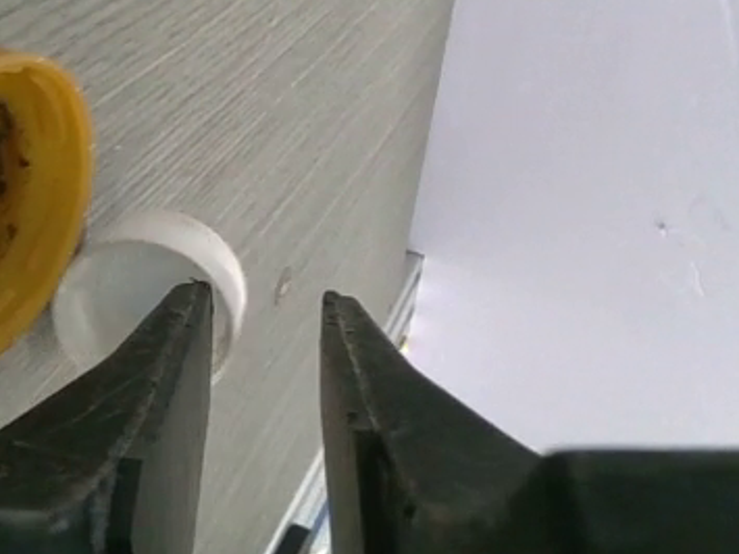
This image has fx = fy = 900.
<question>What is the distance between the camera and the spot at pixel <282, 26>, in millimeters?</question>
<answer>220</answer>
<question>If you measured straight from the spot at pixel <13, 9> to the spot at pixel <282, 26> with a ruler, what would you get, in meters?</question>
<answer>0.109</answer>
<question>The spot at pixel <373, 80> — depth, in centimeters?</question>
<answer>32.9</answer>
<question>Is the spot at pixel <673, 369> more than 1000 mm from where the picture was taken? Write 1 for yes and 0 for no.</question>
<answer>0</answer>
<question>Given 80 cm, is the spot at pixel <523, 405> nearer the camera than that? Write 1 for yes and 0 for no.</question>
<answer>1</answer>
